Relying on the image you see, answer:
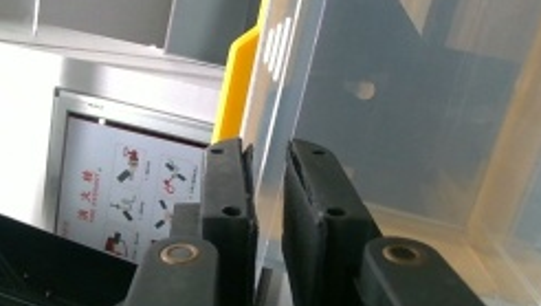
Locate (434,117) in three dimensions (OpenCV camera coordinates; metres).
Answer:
(0.056, -0.012, 0.174)

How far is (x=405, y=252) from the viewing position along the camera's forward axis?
0.076m

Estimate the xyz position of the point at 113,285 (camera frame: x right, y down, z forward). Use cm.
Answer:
(-44.2, 37.0, 129.6)

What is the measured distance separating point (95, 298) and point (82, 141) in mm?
462

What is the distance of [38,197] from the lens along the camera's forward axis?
4.800 feet

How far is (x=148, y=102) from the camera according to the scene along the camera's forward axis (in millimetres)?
1346

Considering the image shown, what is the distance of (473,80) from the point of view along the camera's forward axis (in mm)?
171

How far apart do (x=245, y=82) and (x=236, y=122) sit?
15 mm

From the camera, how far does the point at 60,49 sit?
4.771ft

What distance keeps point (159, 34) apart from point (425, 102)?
6.581ft

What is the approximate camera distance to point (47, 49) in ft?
4.651

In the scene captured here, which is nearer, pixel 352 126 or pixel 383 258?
pixel 383 258

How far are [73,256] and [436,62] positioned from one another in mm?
1313

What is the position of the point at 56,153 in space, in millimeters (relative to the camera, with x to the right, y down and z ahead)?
(-668, 0, 1420)

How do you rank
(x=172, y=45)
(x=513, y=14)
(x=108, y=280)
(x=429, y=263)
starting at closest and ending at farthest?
(x=429, y=263) → (x=513, y=14) → (x=108, y=280) → (x=172, y=45)

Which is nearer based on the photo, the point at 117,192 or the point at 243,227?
the point at 243,227

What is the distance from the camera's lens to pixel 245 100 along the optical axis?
175 millimetres

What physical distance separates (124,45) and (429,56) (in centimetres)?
180.6

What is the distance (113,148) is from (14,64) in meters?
0.409

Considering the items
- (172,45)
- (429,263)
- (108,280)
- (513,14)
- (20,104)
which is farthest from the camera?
(172,45)

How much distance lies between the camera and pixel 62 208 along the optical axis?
1.459 metres

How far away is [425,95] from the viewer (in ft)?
0.568

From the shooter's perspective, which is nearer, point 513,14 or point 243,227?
point 243,227
